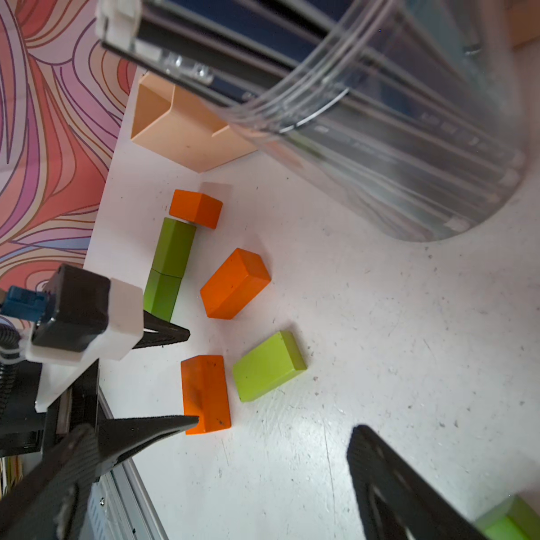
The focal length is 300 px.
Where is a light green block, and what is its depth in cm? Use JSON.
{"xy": [271, 364], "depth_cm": 23.0}
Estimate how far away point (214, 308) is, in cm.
26.9
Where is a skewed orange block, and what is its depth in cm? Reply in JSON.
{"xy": [196, 207], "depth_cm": 31.9}
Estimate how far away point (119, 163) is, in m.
0.609
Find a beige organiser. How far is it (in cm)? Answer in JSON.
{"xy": [178, 128], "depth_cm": 27.9}
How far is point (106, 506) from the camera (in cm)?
40.2
